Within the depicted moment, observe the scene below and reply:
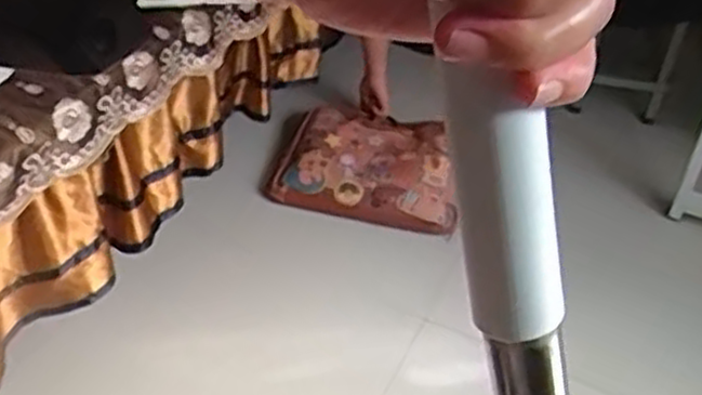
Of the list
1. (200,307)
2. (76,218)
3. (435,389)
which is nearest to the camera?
(76,218)

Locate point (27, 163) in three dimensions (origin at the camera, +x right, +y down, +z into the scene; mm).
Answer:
(-436, -46, 1110)

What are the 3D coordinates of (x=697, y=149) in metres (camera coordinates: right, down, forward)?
(0.781, -0.107, 1.820)

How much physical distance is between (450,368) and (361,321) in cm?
19.3

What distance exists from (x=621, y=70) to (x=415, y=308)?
0.83 m

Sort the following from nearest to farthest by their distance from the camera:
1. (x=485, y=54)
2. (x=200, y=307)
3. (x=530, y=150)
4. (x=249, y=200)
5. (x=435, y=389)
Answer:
(x=485, y=54), (x=530, y=150), (x=435, y=389), (x=200, y=307), (x=249, y=200)

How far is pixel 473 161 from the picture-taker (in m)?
0.23

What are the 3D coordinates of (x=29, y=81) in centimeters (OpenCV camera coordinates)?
(-45.1, -16.3, 115.1)

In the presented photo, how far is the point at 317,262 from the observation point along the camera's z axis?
1.62m

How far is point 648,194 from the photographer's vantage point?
69.52 inches

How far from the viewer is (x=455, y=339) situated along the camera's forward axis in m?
1.44

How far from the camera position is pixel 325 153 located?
174.8 centimetres

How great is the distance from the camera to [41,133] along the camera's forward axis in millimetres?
1128

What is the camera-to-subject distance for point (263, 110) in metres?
1.66

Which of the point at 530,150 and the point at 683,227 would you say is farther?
the point at 683,227

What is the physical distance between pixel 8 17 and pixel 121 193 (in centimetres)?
107.3

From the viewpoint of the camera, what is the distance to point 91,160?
4.019 feet

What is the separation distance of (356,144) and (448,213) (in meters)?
0.29

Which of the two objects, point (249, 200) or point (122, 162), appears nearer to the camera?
point (122, 162)

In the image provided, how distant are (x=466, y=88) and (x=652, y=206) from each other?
5.537 feet

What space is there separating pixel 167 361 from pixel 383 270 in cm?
43.6

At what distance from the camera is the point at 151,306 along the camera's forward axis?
150.5cm

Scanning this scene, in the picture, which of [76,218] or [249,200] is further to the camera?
[249,200]
